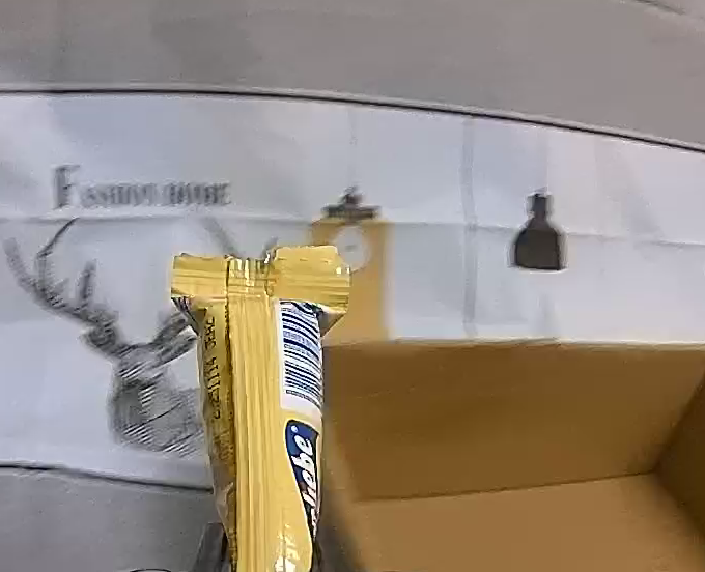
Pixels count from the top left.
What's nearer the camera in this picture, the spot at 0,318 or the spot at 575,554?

The nearer to the camera, of the spot at 0,318 and the spot at 575,554, is the spot at 575,554.

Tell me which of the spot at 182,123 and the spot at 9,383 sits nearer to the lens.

In the depth comparison of the spot at 182,123 and the spot at 9,383, the closer one is the spot at 9,383.

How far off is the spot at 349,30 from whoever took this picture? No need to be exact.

The distance between the lens and the spot at 349,30 is 22 inches.

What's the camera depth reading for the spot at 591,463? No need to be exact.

The z-distance from the camera to the spot at 591,463 is 18 inches.

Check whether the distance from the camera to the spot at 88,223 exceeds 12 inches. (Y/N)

Y.

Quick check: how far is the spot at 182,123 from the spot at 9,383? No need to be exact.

The distance from the spot at 182,123 to the spot at 9,383 is 8 inches.

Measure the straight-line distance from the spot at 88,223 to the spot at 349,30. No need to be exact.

Straight-line distance, the spot at 88,223 to the spot at 349,30: 9 inches.

